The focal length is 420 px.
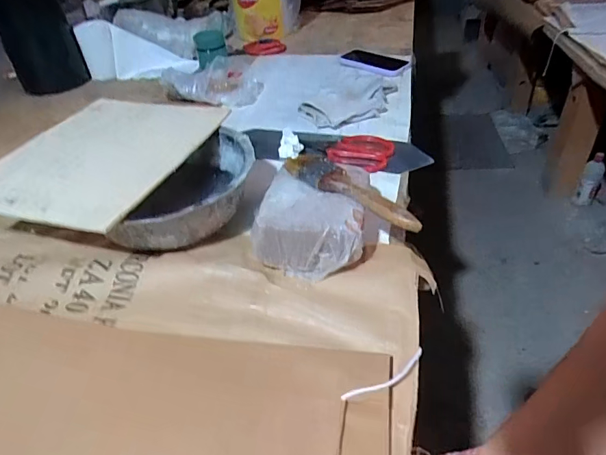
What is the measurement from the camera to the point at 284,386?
34.1 centimetres

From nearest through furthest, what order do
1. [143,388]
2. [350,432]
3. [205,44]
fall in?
1. [350,432]
2. [143,388]
3. [205,44]

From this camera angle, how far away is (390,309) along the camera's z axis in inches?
16.01

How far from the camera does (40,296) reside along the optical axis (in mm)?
459

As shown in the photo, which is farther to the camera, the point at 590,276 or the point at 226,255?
the point at 590,276

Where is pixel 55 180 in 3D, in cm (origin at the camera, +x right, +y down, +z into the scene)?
(-29.5, -5.6, 49.8)

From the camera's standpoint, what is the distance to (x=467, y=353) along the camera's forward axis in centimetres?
110.3

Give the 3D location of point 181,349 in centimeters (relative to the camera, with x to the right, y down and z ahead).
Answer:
(-11.1, 11.2, 38.2)

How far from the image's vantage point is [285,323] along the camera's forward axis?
1.330 ft

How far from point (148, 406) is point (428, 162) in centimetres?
47.9

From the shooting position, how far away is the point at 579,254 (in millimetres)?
1375

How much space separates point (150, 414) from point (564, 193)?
5.228 ft

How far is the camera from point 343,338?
0.39 m

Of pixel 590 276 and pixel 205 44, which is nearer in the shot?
pixel 205 44

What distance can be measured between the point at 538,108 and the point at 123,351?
218.1 centimetres

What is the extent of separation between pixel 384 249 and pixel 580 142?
1.28 metres

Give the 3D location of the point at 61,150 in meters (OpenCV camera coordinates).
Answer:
(-0.315, -0.100, 0.545)

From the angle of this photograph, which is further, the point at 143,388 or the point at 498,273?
the point at 498,273

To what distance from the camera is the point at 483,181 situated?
5.754ft

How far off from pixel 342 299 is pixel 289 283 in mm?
58

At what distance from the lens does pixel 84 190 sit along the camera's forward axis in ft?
1.57

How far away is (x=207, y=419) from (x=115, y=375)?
0.10 m

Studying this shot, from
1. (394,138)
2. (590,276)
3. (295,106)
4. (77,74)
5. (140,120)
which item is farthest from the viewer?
(590,276)
